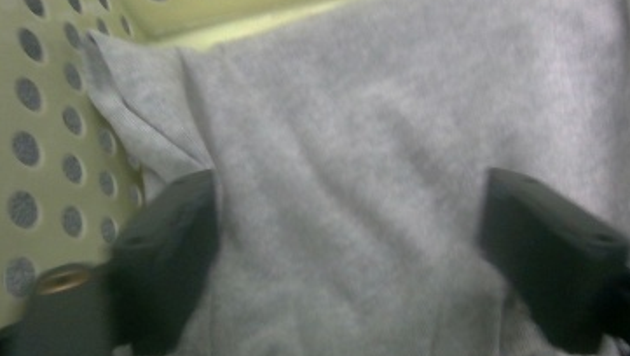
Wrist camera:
Query: depth of the spot at (44, 60)
Tell me briefly.
Result: Looks like 10.1 cm.
Query: At what distance from the camera does the spot at (316, 77) appear? Tell me briefly.
Result: 14.3 cm from the camera.
Query: Does the spot at (362, 309) or the spot at (250, 46) sit farther from the camera? Tell me briefly.
Result: It would be the spot at (250, 46).
Query: Length of the straight line joining the spot at (316, 77) and the spot at (362, 309)? Tell me briefly.
Result: Looks like 8.4 cm.
Query: Work out how far the spot at (585, 163) is from the camera's viewpoint. Tell me briefly.
Result: The spot at (585, 163) sits about 10.9 cm away.
Query: How far away does the spot at (119, 206) sit from the point where this was shot? Tell me briefly.
Result: I'd say 12.1 cm.
Query: Is it more than 20 cm from the camera to the spot at (93, 138)? (Y/N)
Result: N
